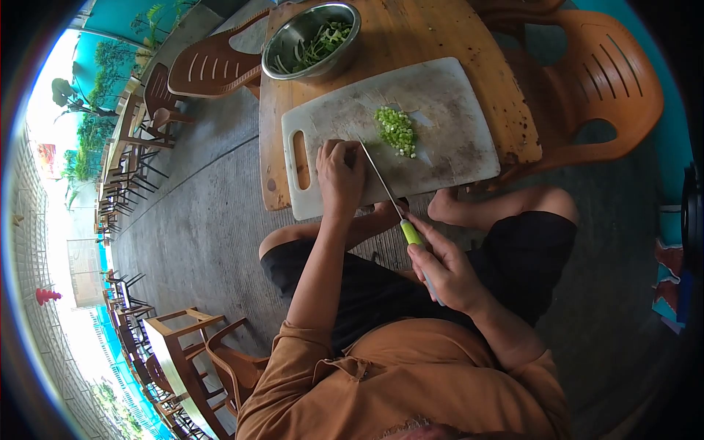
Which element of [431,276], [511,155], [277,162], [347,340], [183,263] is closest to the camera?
[431,276]

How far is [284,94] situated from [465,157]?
431 millimetres

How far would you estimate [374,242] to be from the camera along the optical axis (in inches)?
39.63

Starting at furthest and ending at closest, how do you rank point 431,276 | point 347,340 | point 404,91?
point 347,340, point 404,91, point 431,276

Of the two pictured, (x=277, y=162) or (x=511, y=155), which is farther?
(x=277, y=162)

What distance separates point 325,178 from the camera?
35.5cm

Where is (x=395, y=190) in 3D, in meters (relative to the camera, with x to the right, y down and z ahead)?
(0.064, -0.047, 0.369)

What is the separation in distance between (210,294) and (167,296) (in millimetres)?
1234

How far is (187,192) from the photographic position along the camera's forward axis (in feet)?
5.03

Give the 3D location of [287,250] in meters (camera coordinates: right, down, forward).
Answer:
(-0.170, 0.077, 0.533)

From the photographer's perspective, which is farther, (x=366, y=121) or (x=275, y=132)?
(x=275, y=132)

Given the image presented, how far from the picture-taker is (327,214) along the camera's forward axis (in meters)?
0.37

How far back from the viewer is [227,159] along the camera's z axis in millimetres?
1341

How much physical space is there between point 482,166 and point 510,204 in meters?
0.18

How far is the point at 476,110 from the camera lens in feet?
1.04

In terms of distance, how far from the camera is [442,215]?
658 millimetres

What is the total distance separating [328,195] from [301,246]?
239 mm

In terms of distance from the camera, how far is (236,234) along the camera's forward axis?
131.3 centimetres

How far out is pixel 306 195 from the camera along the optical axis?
1.417 feet

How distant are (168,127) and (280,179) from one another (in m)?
2.34

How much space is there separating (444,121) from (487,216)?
10.73 inches

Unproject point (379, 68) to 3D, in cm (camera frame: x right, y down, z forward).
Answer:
(4.6, -31.0, 38.9)

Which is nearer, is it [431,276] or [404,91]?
[431,276]
